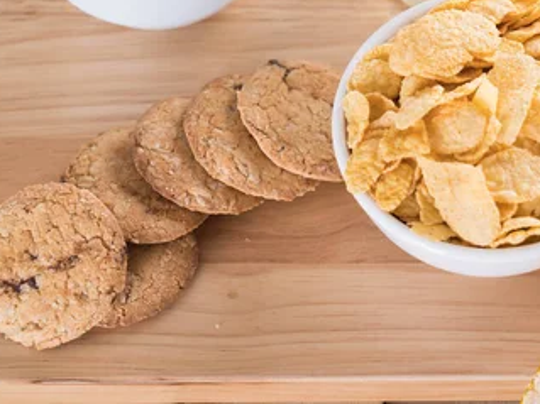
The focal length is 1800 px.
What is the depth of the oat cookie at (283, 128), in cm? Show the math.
Opposite edges: (303, 63), (303, 178)
Actual span ~ 3.9 cm
Span in the image = 178 - 63 = 115 px
Distance from the camera = focal length * actual span / span in the image = 1800 * 3.9 / 115 = 61.0 cm
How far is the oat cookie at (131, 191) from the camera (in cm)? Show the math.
Opposite edges: (89, 142), (174, 241)
Actual span ~ 4.4 cm
Span in the image = sqrt((174 - 89)**2 + (241 - 142)**2) = 130 px
Distance from the camera = focal length * actual span / span in the image = 1800 * 4.4 / 130 = 60.9 cm
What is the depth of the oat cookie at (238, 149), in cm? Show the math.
Opposite edges: (205, 85), (292, 201)
Actual span ~ 4.8 cm
Span in the image = sqrt((292 - 205)**2 + (201 - 85)**2) = 145 px
Distance from the camera = focal length * actual span / span in the image = 1800 * 4.8 / 145 = 59.6 cm
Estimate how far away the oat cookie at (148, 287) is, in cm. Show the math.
Opposite edges: (98, 326), (196, 237)
Actual span ~ 4.4 cm
Span in the image = sqrt((196 - 98)**2 + (326 - 237)**2) = 132 px
Distance from the camera = focal length * actual span / span in the image = 1800 * 4.4 / 132 = 60.0 cm
